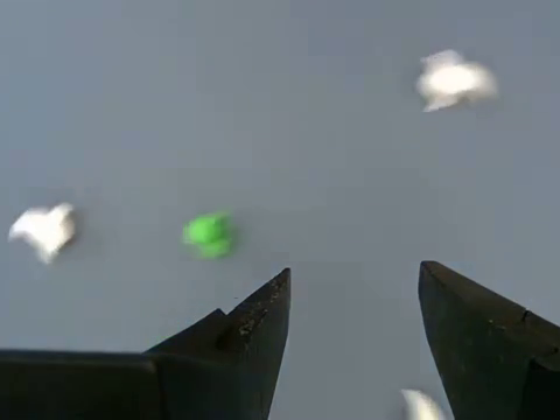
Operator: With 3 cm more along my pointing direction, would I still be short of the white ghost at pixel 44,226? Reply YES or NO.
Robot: YES
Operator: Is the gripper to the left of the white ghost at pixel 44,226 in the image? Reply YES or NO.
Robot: NO
